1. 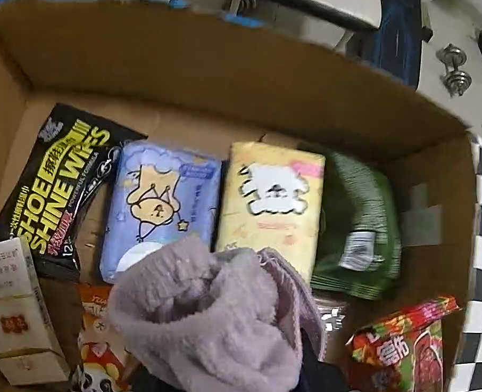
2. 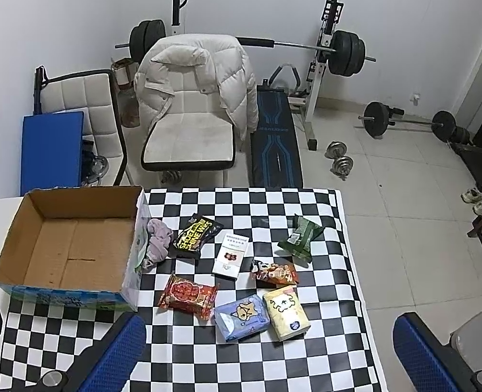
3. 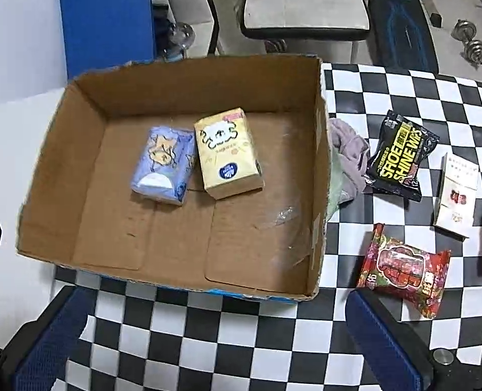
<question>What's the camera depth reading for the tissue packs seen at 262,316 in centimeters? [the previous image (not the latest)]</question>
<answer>Measured from the camera, the tissue packs seen at 262,316 is 53.5cm away.</answer>
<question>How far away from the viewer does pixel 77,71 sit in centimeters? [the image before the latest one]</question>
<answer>Pixel 77,71 has a depth from the camera of 140.4cm.</answer>
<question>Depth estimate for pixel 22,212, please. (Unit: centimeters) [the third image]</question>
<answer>Seen from the camera, pixel 22,212 lies at a depth of 29.9cm.</answer>
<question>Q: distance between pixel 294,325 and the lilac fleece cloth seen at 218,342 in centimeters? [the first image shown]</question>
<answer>Going straight from pixel 294,325 to the lilac fleece cloth seen at 218,342 covers 2.5cm.</answer>
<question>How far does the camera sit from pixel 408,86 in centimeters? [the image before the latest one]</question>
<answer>The distance from the camera to pixel 408,86 is 216.0cm.</answer>
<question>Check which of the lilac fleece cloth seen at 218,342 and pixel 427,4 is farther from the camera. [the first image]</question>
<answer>Checking the lilac fleece cloth seen at 218,342 against pixel 427,4, the farther from the camera turns out to be pixel 427,4.</answer>
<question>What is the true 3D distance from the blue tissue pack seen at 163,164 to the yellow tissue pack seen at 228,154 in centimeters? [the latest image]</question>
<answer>The estimated distance from the yellow tissue pack seen at 228,154 to the blue tissue pack seen at 163,164 is 8.9cm.</answer>
